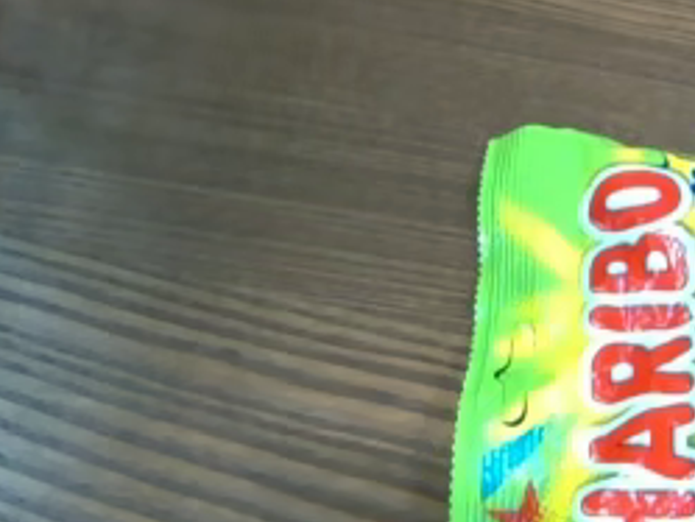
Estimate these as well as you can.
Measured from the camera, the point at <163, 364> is 22.0 cm away.
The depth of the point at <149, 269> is 23.4 cm.
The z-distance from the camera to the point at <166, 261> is 23.5 cm.
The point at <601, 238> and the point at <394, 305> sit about 5.4 cm from each other.
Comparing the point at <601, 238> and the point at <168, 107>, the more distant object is the point at <168, 107>.
